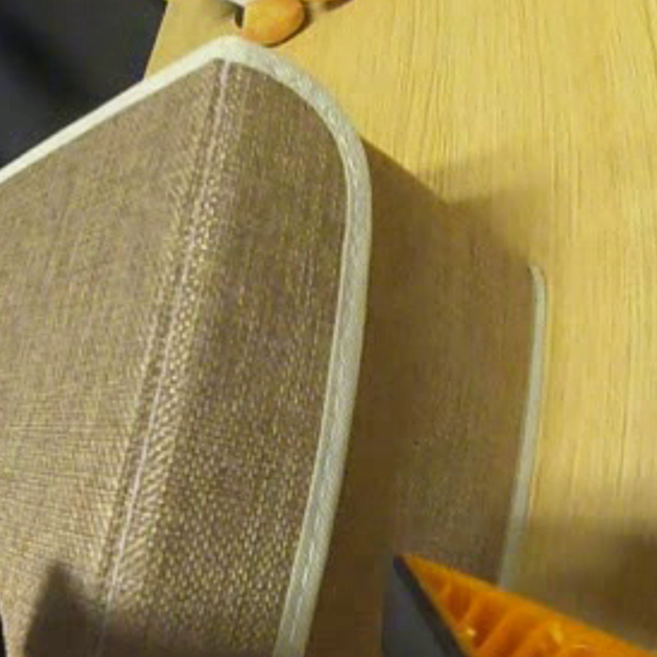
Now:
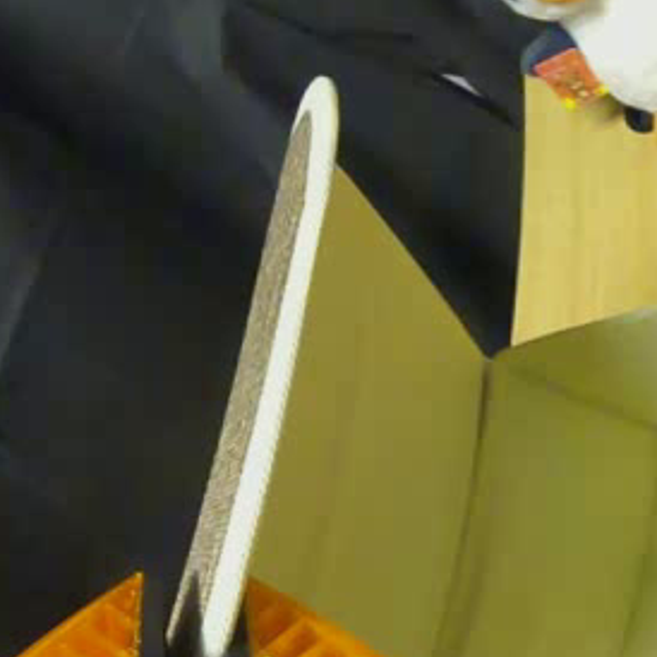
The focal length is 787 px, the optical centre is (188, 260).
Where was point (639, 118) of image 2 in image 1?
[236, 12]
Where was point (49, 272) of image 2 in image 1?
out of view
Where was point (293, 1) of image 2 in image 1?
out of view
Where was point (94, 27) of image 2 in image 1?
out of view
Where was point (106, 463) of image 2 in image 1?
out of view
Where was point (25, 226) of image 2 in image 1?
out of view
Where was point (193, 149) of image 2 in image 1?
out of view
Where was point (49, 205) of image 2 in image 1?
out of view
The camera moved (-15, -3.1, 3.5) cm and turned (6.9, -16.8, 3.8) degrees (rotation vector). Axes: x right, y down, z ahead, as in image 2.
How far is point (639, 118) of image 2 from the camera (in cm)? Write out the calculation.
Match in image 1: (236, 12)
Lens distortion: too large to triangulate
Estimated depth ~ 52.5 cm
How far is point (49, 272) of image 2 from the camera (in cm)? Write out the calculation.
Match in image 1: out of view, so can't triangulate
Estimated depth ~ 82.9 cm
